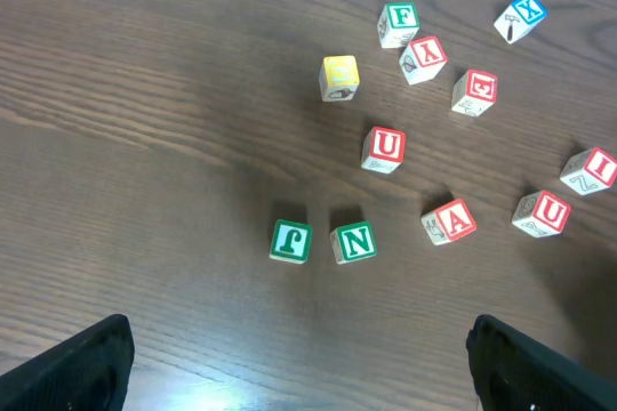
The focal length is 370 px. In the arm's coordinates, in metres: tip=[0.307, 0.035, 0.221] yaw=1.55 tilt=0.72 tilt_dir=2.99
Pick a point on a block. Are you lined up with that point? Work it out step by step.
Block: pixel (593, 169)
Spot straight below the gripper: (264, 313)
Error right in the image: about 0.301 m
Error up in the image: about 0.130 m
Image right, in the arm's axes = (cos(yaw), sin(yaw)) = (cos(1.55), sin(1.55)) = (0.021, 1.000)
Image up, in the arm's axes = (-sin(yaw), cos(yaw)) = (-1.000, 0.021)
Move = error right * image right + error up * image up = 0.301 * (0.021, 1.000) + 0.130 * (-1.000, 0.021) = (-0.124, 0.304) m
Goal = tip + move = (0.307, 0.035) + (-0.124, 0.304) = (0.183, 0.339) m
Length of the move = sqrt((-0.124)^2 + 0.304^2) = 0.328 m
Lined up (within 0.02 m)? 0.328 >= 0.02, so no
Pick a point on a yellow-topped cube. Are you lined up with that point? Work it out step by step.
Yellow-topped cube: pixel (338, 78)
Spot straight below the gripper: (264, 313)
Error right in the image: about 0.061 m
Error up in the image: about 0.209 m
Image right, in the arm's axes = (cos(yaw), sin(yaw)) = (cos(1.55), sin(1.55)) = (0.021, 1.000)
Image up, in the arm's axes = (-sin(yaw), cos(yaw)) = (-1.000, 0.021)
Move = error right * image right + error up * image up = 0.061 * (0.021, 1.000) + 0.209 * (-1.000, 0.021) = (-0.208, 0.065) m
Goal = tip + move = (0.307, 0.035) + (-0.208, 0.065) = (0.099, 0.100) m
Length of the move = sqrt((-0.208)^2 + 0.065^2) = 0.218 m
Lined up (within 0.02 m)? 0.218 >= 0.02, so no
